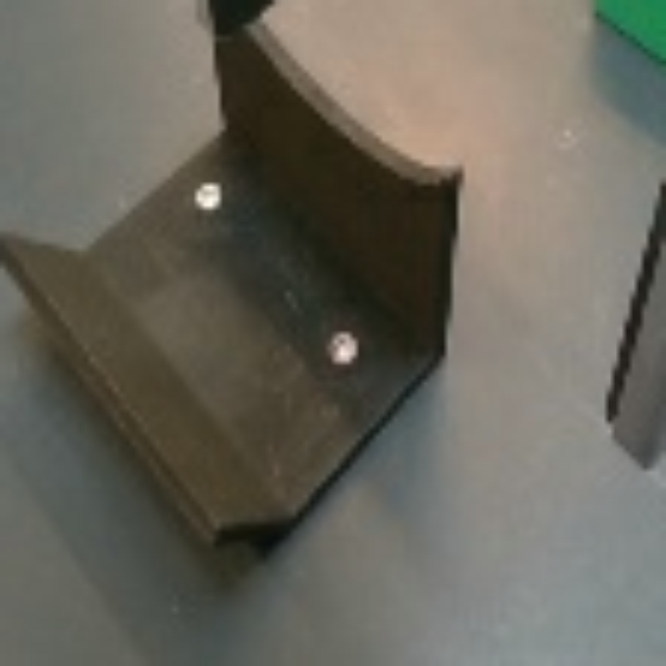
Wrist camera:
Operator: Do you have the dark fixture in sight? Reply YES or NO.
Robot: YES.
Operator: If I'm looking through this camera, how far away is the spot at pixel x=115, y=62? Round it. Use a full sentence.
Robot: From the lens, the spot at pixel x=115, y=62 is about 42 cm away.
